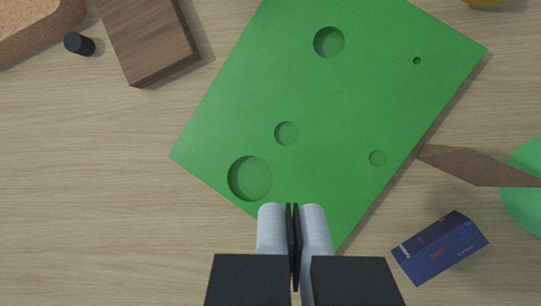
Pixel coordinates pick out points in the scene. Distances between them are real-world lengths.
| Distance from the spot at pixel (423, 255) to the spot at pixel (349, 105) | 12 cm |
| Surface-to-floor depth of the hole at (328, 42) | 1 cm |
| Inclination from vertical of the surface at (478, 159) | 11 deg |
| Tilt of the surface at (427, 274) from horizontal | 0 deg |
